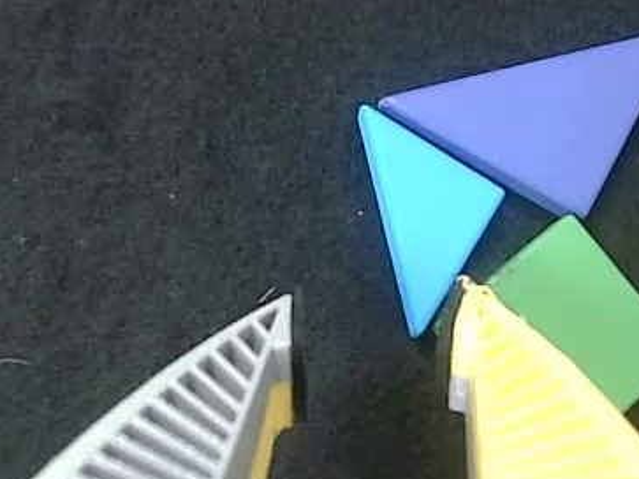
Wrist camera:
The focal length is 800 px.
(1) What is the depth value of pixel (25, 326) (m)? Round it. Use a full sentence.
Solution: The z-distance from the camera to pixel (25, 326) is 0.16 m.
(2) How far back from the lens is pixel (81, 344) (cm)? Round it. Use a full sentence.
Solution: From the viewpoint of this photo, pixel (81, 344) is 16 cm away.
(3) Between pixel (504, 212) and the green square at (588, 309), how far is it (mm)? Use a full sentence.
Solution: From the green square at (588, 309) to pixel (504, 212) it is 26 mm.
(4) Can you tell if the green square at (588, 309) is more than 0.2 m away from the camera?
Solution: No.
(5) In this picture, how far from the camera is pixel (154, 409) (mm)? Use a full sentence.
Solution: Pixel (154, 409) lies at roughly 104 mm from the camera.
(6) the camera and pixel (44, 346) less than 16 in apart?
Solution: Yes.
